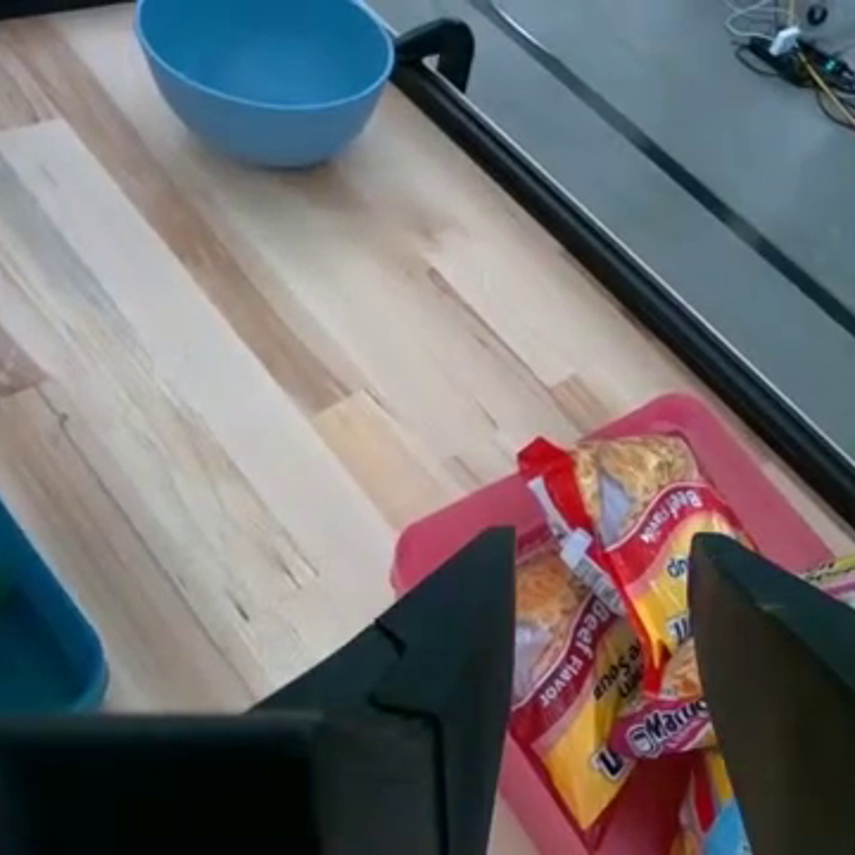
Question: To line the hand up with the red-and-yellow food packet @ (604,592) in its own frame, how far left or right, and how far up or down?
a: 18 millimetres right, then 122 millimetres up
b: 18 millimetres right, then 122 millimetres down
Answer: b

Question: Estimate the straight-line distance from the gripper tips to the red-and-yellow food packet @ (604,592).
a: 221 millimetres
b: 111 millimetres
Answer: a

